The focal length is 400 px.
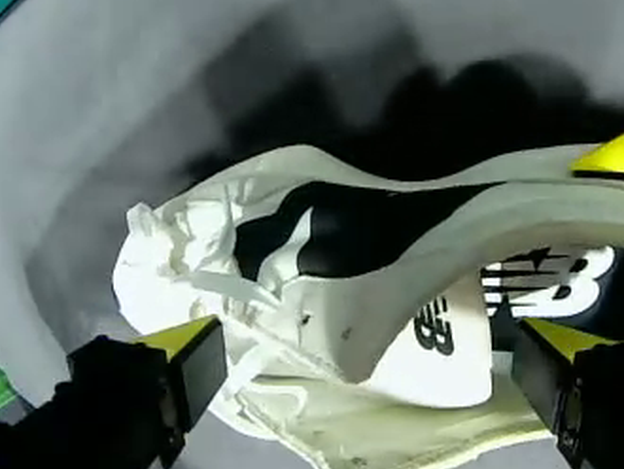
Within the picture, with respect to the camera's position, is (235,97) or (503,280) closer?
(503,280)

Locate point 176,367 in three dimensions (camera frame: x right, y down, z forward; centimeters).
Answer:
(-3.3, 3.2, 8.8)

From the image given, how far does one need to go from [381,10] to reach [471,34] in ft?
0.140

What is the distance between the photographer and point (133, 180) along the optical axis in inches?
10.00

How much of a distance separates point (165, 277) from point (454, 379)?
0.420ft

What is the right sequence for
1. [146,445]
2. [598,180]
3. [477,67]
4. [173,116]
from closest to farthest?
[146,445]
[598,180]
[477,67]
[173,116]

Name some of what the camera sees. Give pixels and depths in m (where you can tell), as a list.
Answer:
- insole (524, 297): 0.132 m
- laces (176, 267)

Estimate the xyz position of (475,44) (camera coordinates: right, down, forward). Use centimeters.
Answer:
(6.8, -8.0, 14.5)

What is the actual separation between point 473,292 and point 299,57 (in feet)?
0.452

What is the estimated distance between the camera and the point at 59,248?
0.333m

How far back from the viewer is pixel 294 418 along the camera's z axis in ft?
0.427

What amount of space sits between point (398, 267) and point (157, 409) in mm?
67

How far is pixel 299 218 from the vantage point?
0.140m

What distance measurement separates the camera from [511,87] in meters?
0.145

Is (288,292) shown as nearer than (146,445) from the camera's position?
No

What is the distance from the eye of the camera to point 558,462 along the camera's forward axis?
195 mm

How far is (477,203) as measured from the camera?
106 millimetres

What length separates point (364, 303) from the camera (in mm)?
99
